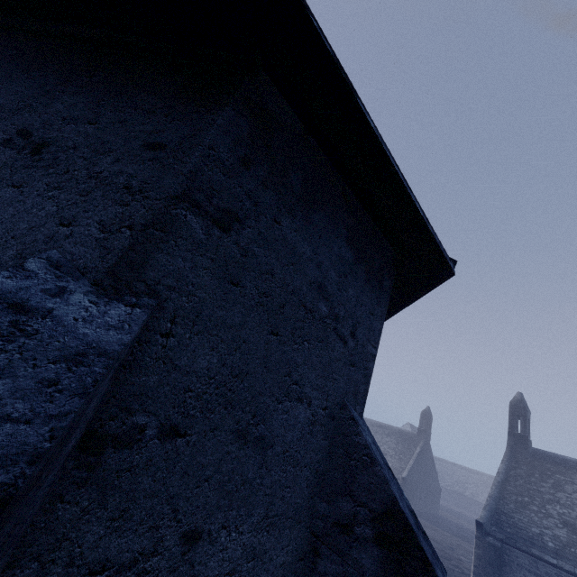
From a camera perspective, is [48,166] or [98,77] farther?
[98,77]

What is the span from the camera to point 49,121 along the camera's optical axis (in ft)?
7.48

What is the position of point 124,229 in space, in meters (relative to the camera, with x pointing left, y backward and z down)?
(1.01, -1.79, -0.37)

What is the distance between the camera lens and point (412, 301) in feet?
15.6

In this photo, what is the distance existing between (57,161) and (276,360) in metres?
2.22

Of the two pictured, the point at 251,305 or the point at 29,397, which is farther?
the point at 251,305

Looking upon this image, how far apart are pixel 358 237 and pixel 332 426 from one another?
2.13 meters

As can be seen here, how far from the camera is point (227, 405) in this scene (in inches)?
83.5

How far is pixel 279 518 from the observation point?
7.89 feet

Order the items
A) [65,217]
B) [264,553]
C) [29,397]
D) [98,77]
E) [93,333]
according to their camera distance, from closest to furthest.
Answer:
1. [29,397]
2. [93,333]
3. [65,217]
4. [264,553]
5. [98,77]

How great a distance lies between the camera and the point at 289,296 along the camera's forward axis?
2.62 meters

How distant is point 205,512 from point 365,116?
3.23 m

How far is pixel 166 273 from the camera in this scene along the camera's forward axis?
6.10ft

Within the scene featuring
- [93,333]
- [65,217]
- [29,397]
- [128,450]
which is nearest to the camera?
[29,397]

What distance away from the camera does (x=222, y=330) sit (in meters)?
2.12

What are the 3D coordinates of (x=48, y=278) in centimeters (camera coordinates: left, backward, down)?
(126, -152, -5)

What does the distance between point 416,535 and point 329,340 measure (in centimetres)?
173

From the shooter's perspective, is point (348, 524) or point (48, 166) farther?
point (348, 524)

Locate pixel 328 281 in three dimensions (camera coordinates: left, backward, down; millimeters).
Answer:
(-421, -3029, -71)

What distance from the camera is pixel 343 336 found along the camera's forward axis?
316cm

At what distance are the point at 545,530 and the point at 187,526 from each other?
2480 centimetres

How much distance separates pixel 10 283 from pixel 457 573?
87.9 ft

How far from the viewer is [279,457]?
2.45 m
